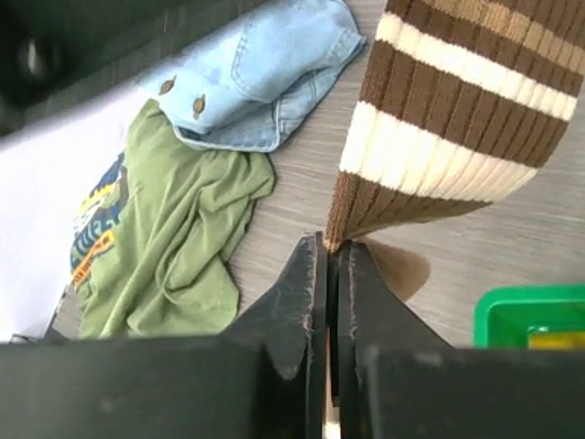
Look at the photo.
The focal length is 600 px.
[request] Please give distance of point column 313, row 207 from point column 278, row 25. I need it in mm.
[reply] Around 191 millimeters.
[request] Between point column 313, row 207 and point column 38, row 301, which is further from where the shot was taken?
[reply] Point column 38, row 301.
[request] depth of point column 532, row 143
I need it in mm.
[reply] Around 147 millimeters.
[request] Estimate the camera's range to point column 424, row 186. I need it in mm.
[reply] Around 137 millimeters.
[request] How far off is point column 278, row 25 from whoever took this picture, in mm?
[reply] Around 603 millimeters.
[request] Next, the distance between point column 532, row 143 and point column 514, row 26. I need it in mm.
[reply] Around 31 millimeters.
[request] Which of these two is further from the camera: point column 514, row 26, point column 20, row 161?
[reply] Point column 20, row 161.
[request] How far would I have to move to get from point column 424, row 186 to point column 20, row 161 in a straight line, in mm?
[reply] Around 786 millimeters.
